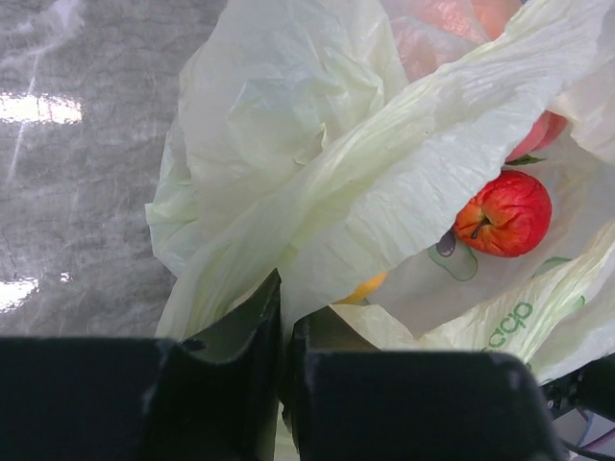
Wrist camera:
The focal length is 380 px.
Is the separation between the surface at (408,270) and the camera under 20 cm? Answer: No.
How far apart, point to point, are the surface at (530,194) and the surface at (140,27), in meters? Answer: About 0.250 m.
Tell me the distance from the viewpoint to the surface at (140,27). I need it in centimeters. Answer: That's 18.5 cm.
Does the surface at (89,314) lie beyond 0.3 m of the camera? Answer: No.
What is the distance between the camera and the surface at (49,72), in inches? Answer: Close to 6.7 in.
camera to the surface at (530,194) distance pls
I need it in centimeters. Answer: Somewhere near 24.5 cm.
